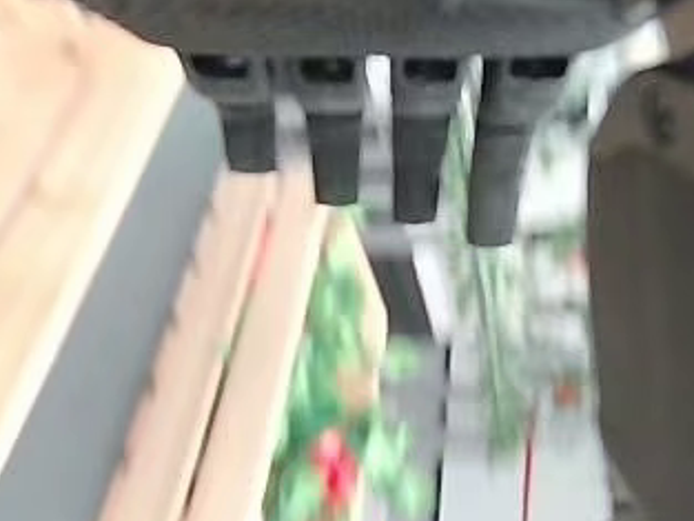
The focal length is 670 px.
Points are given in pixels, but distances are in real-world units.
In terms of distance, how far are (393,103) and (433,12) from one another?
0.049 m

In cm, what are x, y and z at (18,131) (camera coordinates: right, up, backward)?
(-19.9, 7.8, -41.5)

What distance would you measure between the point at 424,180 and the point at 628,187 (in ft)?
0.246

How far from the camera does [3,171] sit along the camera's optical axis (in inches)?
15.60

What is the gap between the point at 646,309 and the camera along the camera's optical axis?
68 millimetres

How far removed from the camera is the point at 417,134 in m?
0.123

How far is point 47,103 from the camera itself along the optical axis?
42.5 centimetres

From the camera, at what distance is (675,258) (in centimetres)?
6.3

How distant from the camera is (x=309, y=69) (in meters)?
0.106

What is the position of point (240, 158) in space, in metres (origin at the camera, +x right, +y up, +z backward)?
(-0.022, 0.022, -0.142)

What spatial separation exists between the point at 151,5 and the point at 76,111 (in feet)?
1.270

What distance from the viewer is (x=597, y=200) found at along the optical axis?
0.234 feet

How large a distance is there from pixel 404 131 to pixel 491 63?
0.075ft

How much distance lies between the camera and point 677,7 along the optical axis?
2.40 inches

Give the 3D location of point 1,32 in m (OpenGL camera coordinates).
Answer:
(-0.211, 0.140, -0.419)

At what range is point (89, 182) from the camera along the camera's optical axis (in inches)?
15.04
